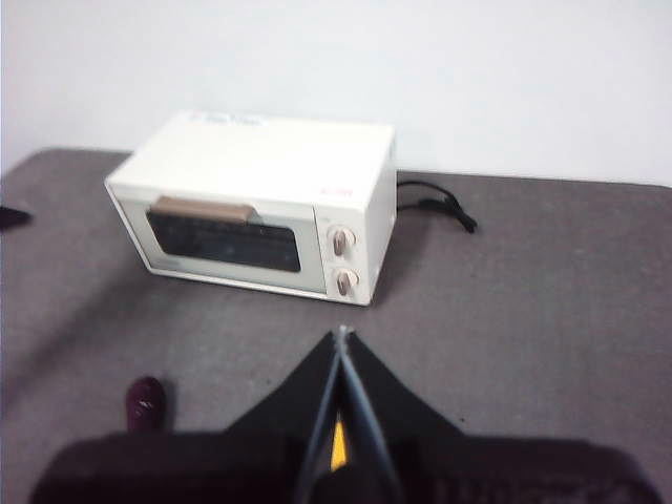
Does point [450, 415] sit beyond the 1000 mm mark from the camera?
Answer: no
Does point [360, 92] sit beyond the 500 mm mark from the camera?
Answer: yes
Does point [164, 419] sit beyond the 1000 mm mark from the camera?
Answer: no
